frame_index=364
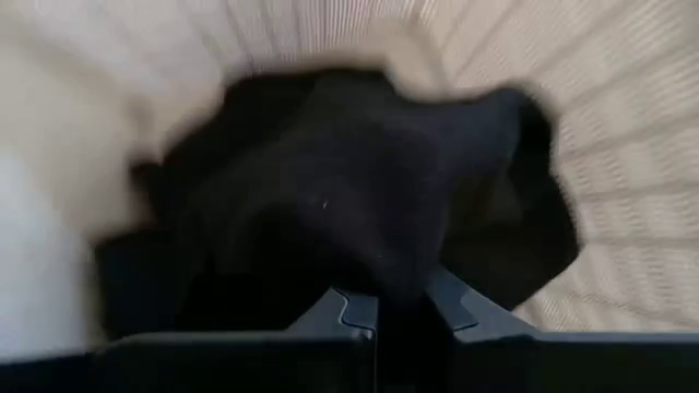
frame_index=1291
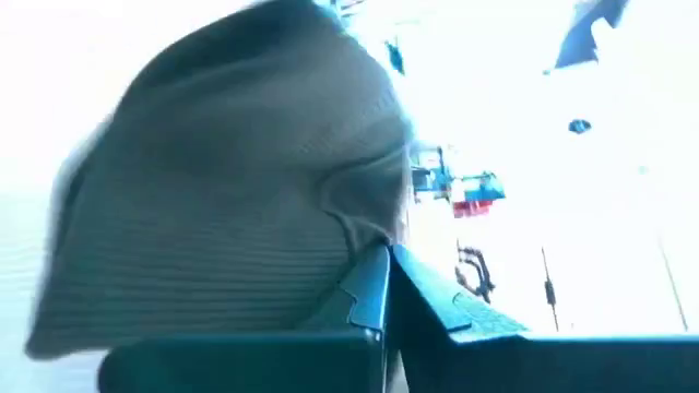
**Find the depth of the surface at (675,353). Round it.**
about 0.03 m

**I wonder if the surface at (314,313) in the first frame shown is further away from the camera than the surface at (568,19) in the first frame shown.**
no

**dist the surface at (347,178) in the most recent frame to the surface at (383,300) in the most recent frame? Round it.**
about 0.08 m

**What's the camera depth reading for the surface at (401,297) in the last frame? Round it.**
about 0.08 m

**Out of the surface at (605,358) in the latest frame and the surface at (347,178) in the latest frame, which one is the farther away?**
the surface at (347,178) in the latest frame

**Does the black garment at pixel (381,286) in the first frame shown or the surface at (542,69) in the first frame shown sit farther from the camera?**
the surface at (542,69) in the first frame shown

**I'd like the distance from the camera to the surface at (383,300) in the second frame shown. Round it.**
about 0.07 m

